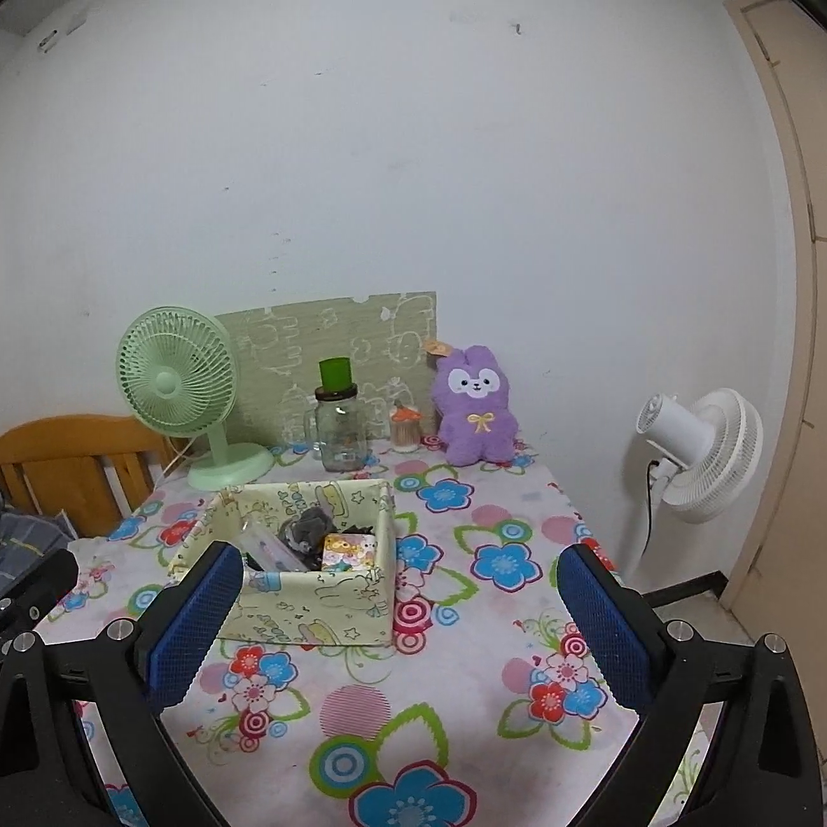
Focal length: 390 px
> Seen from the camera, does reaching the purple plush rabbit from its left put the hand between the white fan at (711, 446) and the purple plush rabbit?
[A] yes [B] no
B
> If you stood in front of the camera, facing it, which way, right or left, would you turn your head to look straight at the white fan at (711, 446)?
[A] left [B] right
A
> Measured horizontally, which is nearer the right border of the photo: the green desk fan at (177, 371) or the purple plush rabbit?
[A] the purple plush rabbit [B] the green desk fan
A
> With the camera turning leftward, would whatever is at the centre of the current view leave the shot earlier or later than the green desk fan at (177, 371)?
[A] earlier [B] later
A
